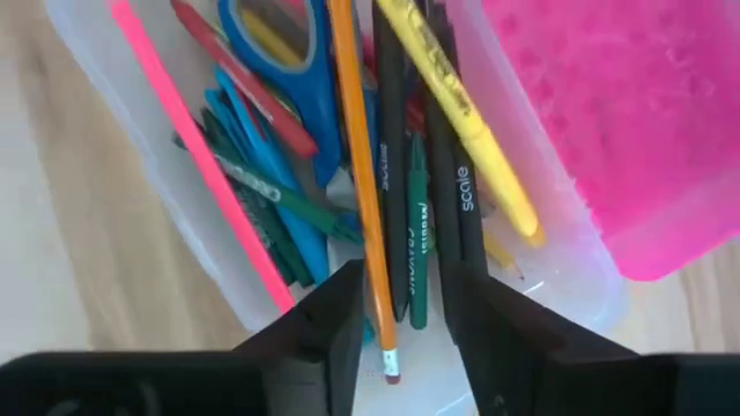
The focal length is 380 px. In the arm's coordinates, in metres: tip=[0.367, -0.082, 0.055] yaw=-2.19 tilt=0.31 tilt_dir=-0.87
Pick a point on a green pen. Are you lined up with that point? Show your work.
Green pen: at (416, 236)
Spot straight below the gripper: (388, 250)
Gap right in the image ≈ 0.012 m
Gap up in the image ≈ 0.006 m
Image right, in the arm's axes = (cos(yaw), sin(yaw)) = (cos(-2.19), sin(-2.19)) = (-0.580, -0.814)
Image up, in the arm's axes = (-sin(yaw), cos(yaw)) = (0.814, -0.580)
Move = gap right × image right + gap up × image up = 0.012 × (-0.580, -0.814) + 0.006 × (0.814, -0.580) = (-0.002, -0.013) m
New position = tip + move = (0.367, -0.082) + (-0.002, -0.013) = (0.365, -0.095) m
Distance to move = √((-0.002)² + (-0.013)²) = 0.013 m
Lined up (within 0.02 m)? 0.013 < 0.02, so yes
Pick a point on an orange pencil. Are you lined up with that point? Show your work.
Orange pencil: at (361, 197)
Spot straight below the gripper: (388, 250)
Gap right in the image ≈ -0.012 m
Gap up in the image ≈ 0.022 m
Image right, in the arm's axes = (cos(yaw), sin(yaw)) = (cos(-2.19), sin(-2.19)) = (-0.580, -0.814)
Image up, in the arm's axes = (-sin(yaw), cos(yaw)) = (0.814, -0.580)
Move = gap right × image right + gap up × image up = -0.012 × (-0.580, -0.814) + 0.022 × (0.814, -0.580) = (0.025, -0.003) m
New position = tip + move = (0.367, -0.082) + (0.025, -0.003) = (0.392, -0.085) m
Distance to move = √(0.025² + (-0.003)²) = 0.025 m
Lined up (within 0.02 m)? 0.025 ≥ 0.02, so no
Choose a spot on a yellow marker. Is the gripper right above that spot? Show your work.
Yellow marker: at (457, 116)
Spot straight below the gripper: (388, 250)
Gap right in the image ≈ 0.022 m
Gap up in the image ≈ 0.051 m
Image right, in the arm's axes = (cos(yaw), sin(yaw)) = (cos(-2.19), sin(-2.19)) = (-0.580, -0.814)
Image up, in the arm's axes = (-sin(yaw), cos(yaw)) = (0.814, -0.580)
Move = gap right × image right + gap up × image up = 0.022 × (-0.580, -0.814) + 0.051 × (0.814, -0.580) = (0.029, -0.047) m
New position = tip + move = (0.367, -0.082) + (0.029, -0.047) = (0.396, -0.129) m
Distance to move = √(0.029² + (-0.047)²) = 0.055 m
Lined up (within 0.02 m)? 0.055 ≥ 0.02, so no
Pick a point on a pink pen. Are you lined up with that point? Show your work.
Pink pen: at (202, 163)
Spot straight below the gripper: (388, 250)
Gap right in the image ≈ -0.072 m
Gap up in the image ≈ 0.035 m
Image right, in the arm's axes = (cos(yaw), sin(yaw)) = (cos(-2.19), sin(-2.19)) = (-0.580, -0.814)
Image up, in the arm's axes = (-sin(yaw), cos(yaw)) = (0.814, -0.580)
Move = gap right × image right + gap up × image up = -0.072 × (-0.580, -0.814) + 0.035 × (0.814, -0.580) = (0.070, 0.038) m
New position = tip + move = (0.367, -0.082) + (0.070, 0.038) = (0.437, -0.044) m
Distance to move = √(0.070² + 0.038²) = 0.080 m
Lined up (within 0.02 m)? 0.080 ≥ 0.02, so no
